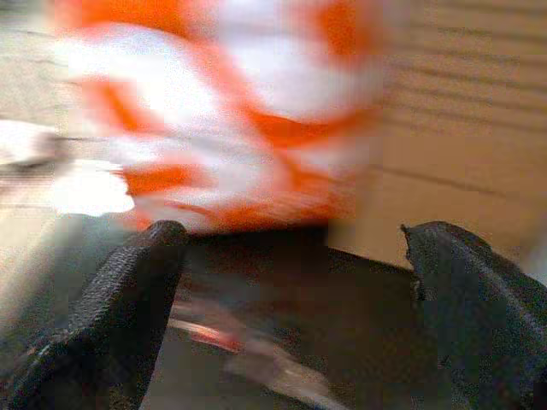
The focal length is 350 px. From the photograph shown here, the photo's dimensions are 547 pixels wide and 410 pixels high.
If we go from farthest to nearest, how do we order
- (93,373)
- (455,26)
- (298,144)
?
1. (298,144)
2. (455,26)
3. (93,373)

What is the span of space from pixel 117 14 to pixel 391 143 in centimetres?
24.5

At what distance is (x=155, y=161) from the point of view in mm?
341

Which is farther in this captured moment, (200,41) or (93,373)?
(200,41)

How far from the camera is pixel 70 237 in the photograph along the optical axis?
458 millimetres

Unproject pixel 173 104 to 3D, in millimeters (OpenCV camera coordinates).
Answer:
(-88, -84, 305)

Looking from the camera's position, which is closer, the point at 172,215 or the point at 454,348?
the point at 454,348

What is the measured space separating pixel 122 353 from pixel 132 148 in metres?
0.30

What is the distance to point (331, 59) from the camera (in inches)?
10.83

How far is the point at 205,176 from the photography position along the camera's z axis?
1.143 ft

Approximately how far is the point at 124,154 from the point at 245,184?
12.3cm

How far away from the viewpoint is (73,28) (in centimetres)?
28.2

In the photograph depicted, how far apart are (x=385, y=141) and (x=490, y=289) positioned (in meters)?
0.25

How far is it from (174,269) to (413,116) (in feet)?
0.82

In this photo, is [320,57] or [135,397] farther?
[320,57]

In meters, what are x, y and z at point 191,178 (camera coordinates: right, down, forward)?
(-0.083, -0.022, 0.351)

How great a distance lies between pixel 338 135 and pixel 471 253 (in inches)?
10.08

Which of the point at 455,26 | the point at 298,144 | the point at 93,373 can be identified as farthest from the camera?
the point at 298,144

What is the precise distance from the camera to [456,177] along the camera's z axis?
29.5 centimetres

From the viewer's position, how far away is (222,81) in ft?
0.96

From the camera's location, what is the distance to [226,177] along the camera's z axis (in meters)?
0.35

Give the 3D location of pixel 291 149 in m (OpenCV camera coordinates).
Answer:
(0.018, -0.049, 0.335)

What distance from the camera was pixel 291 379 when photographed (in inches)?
12.15
